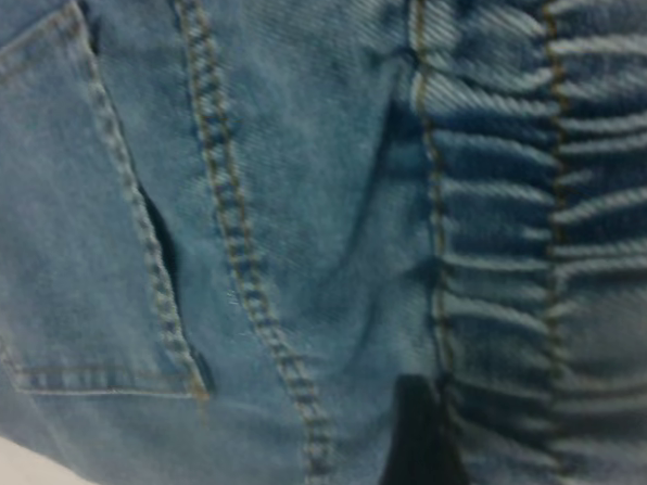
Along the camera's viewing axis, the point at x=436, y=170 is 11.8 centimetres out.
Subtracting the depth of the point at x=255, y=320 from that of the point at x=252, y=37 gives -2.2 centimetres.
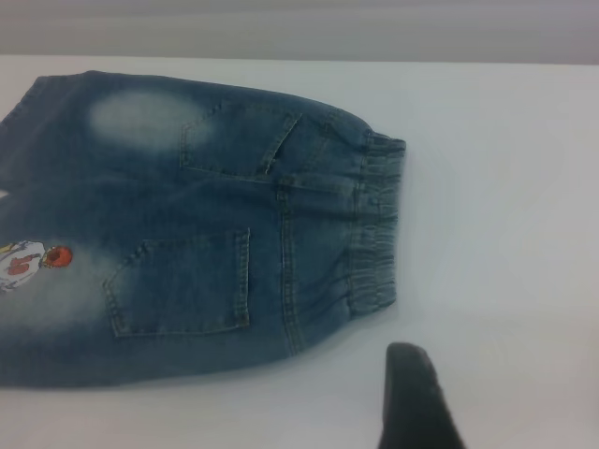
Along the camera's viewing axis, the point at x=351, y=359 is 45.0 centimetres out.
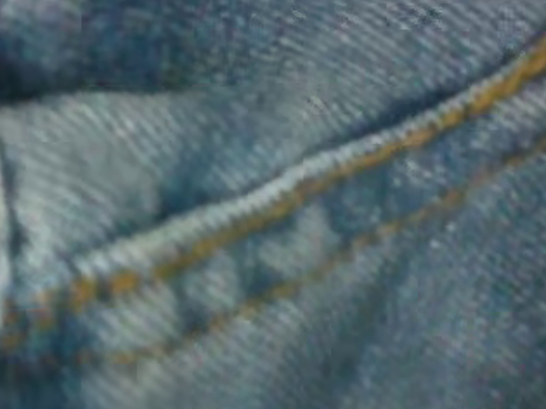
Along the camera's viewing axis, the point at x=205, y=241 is 11.8 centimetres out.
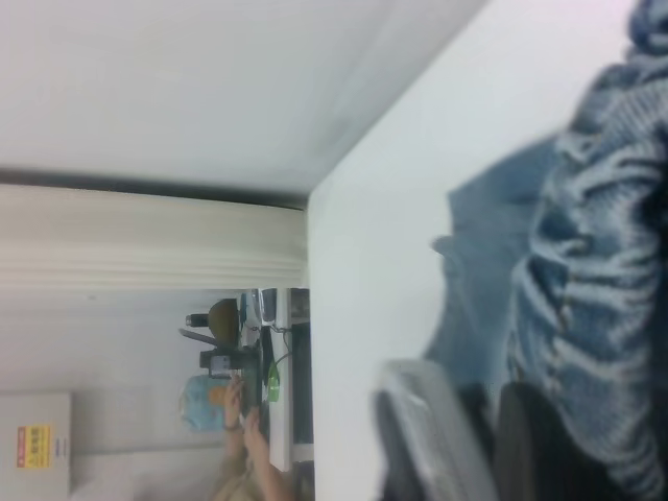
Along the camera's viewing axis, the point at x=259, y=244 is 116.6 centimetres out.
